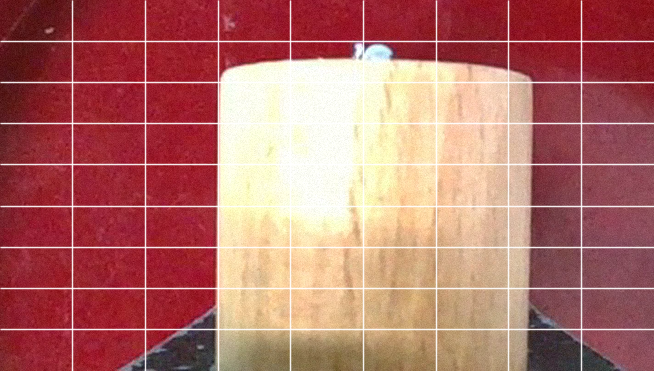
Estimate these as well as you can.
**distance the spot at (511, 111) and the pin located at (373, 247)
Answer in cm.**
2.1 cm.

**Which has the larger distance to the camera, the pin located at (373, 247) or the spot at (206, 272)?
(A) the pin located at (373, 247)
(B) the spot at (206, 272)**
(B)

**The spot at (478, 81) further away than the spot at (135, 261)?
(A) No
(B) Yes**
(A)

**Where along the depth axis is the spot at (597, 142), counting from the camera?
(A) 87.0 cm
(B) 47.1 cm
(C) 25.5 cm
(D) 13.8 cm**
(C)

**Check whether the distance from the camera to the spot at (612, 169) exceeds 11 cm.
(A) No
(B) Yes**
(B)

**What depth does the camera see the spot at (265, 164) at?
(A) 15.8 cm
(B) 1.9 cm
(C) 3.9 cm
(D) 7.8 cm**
(D)

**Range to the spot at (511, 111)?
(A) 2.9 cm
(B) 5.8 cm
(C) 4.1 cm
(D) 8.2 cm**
(D)

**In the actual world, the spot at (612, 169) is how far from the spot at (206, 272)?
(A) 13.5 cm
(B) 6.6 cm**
(A)

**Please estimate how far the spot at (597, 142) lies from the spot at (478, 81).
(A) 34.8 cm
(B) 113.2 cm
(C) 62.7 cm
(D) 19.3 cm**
(D)

